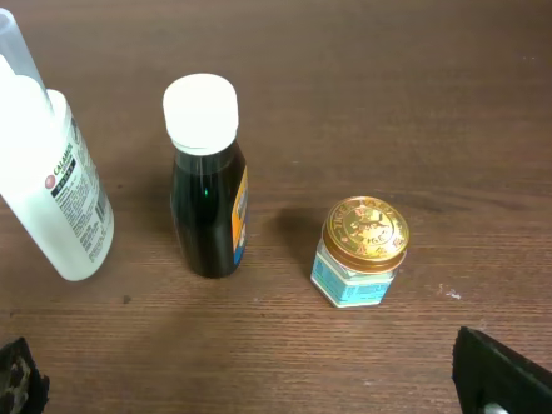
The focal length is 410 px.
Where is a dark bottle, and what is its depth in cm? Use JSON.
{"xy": [200, 111], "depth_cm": 16.1}
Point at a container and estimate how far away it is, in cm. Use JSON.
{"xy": [362, 245], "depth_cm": 18.7}
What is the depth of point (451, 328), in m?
0.212
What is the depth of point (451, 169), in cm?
28.1
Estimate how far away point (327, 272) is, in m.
0.209
